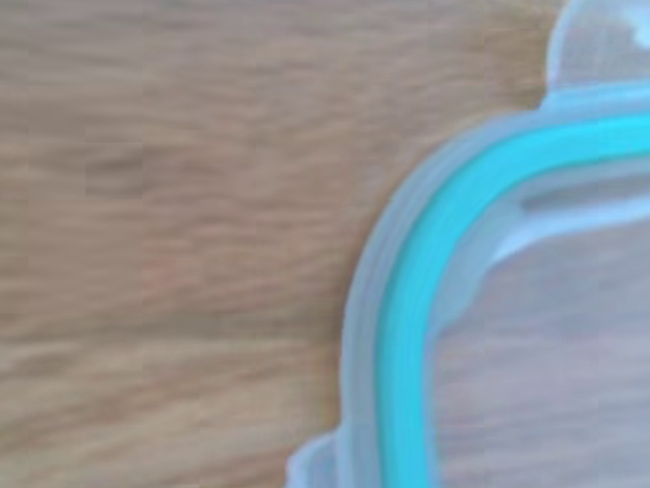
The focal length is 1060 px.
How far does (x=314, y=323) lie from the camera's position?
6.03 inches

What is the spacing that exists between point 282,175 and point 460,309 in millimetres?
37

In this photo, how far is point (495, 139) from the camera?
0.16 meters

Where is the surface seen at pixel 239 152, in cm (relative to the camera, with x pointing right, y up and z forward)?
(-1.2, 1.3, 14.6)

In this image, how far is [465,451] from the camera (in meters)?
0.17

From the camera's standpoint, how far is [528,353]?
0.17 metres

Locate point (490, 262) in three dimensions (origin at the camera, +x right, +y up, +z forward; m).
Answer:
(0.026, -0.003, 0.167)

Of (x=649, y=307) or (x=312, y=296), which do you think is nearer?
(x=312, y=296)

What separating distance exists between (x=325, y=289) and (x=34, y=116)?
48mm

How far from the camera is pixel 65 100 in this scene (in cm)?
13.3

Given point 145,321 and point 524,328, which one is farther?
point 524,328

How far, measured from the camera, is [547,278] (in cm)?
17.3

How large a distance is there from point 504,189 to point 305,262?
3.4 cm

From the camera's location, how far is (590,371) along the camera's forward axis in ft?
0.59

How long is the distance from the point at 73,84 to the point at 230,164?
24 mm

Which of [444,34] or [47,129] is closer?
[47,129]

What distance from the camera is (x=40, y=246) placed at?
0.13 metres

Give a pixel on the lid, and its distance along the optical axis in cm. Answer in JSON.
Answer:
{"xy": [577, 367], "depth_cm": 17.7}
